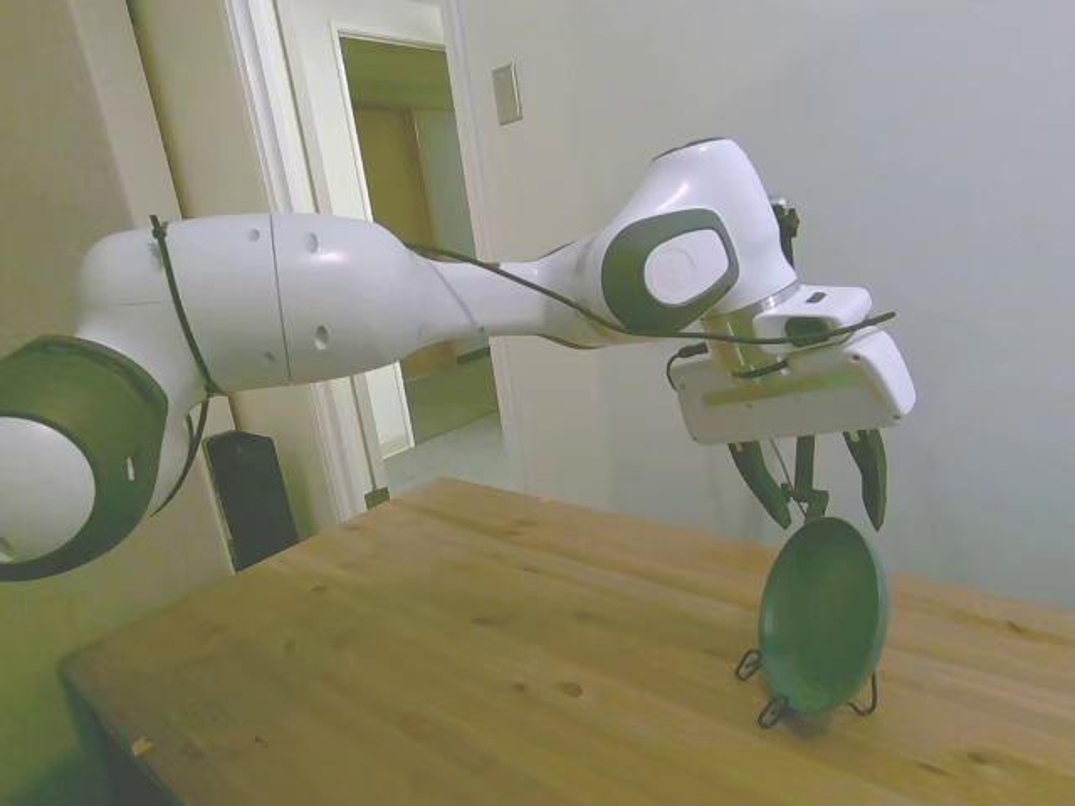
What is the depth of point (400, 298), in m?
0.416
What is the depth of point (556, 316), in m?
0.559
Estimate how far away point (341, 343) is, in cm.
39.6
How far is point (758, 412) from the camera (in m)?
0.569
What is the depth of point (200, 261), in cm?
36.7
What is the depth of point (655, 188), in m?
0.489
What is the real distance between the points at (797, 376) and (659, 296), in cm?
15.2
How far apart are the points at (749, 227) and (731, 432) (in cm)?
18.9
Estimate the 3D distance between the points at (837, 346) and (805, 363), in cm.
3.2
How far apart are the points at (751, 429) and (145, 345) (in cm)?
46.3
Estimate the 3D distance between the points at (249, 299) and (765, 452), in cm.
45.3
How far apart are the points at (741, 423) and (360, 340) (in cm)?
34.8
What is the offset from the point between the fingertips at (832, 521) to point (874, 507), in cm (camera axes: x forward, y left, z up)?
-4.7, -1.4, 1.9
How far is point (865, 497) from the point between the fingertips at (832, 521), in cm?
5.4
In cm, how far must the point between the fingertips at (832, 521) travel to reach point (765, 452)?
8.3
